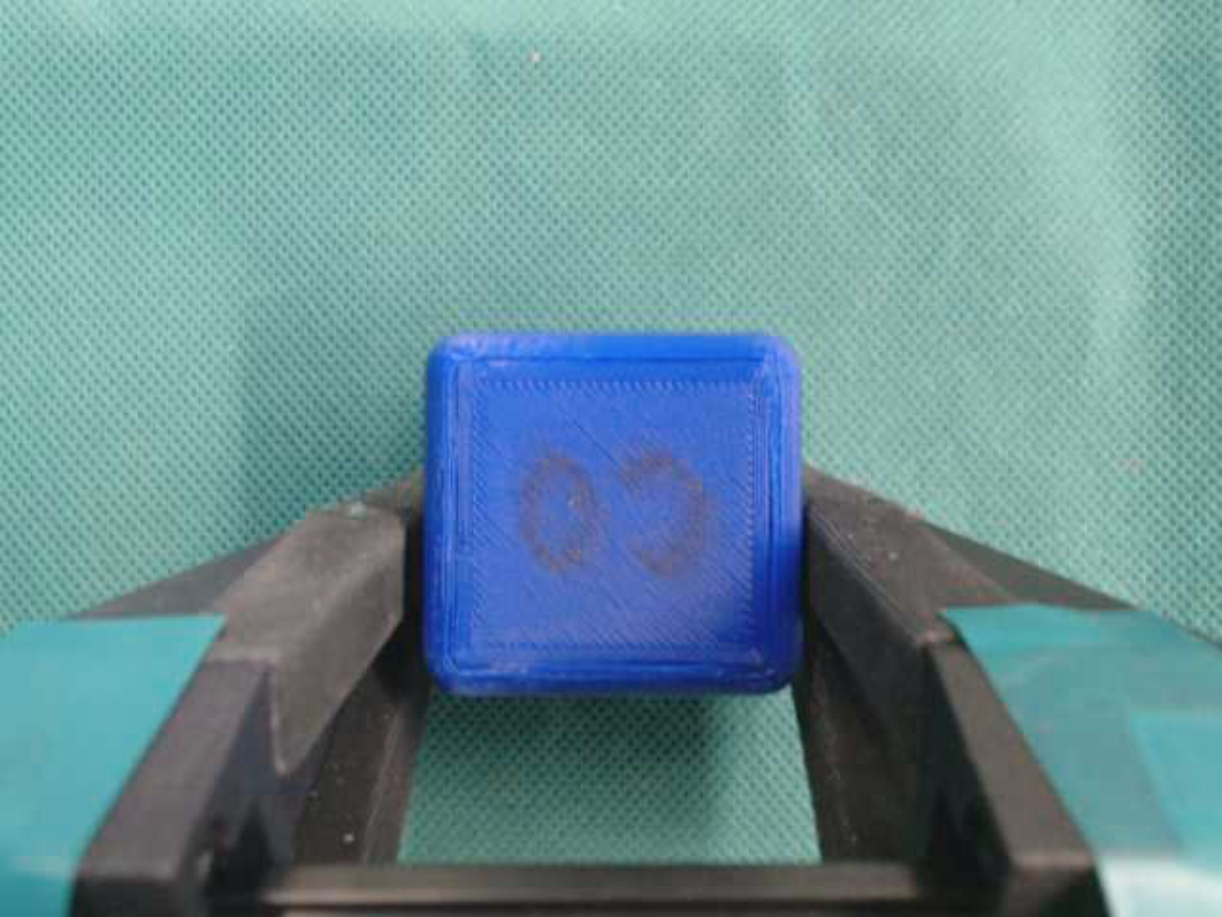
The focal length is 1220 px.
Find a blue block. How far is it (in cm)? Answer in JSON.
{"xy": [613, 516], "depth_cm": 12.8}
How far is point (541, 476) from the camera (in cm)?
12.8
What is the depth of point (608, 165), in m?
0.168
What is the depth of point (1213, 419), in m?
0.168
